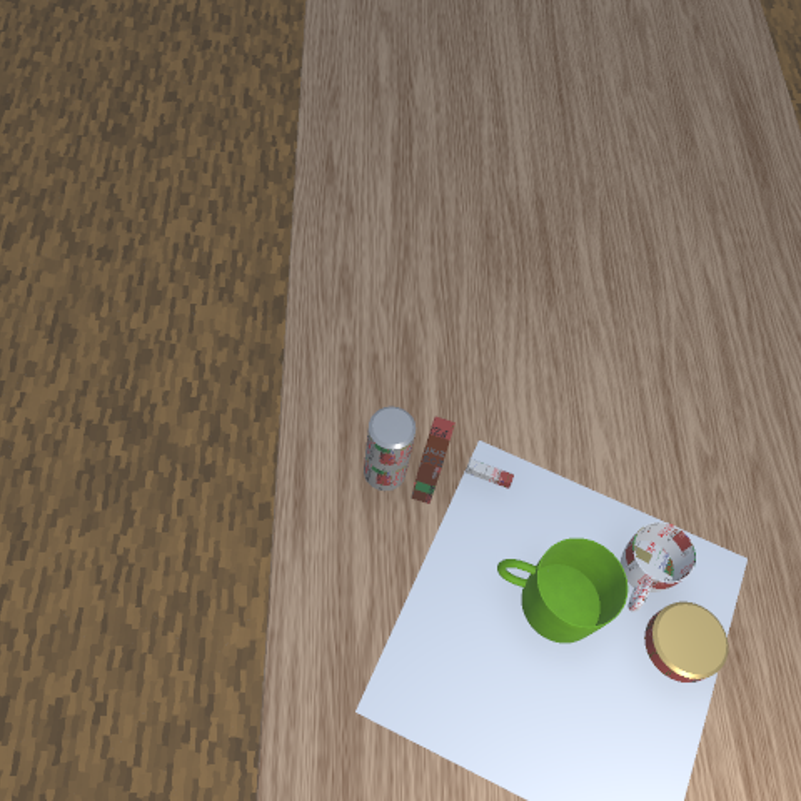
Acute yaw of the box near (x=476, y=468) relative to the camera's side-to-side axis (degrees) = 20
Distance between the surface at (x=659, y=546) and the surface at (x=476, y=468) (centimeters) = 23.8
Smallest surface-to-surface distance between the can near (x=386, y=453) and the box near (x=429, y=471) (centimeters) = 1.4
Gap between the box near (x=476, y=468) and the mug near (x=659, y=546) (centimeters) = 15.2
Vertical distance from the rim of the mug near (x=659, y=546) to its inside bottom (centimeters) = 5.4
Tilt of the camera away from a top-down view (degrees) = 28
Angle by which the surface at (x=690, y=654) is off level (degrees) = 0
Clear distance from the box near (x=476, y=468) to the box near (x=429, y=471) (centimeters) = 3.1
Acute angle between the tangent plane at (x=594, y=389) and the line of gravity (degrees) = 90
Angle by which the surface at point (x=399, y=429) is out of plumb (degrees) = 90
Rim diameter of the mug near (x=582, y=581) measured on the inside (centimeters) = 9.5
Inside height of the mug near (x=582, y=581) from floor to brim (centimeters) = 8.8
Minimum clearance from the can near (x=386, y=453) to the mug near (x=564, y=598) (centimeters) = 15.4
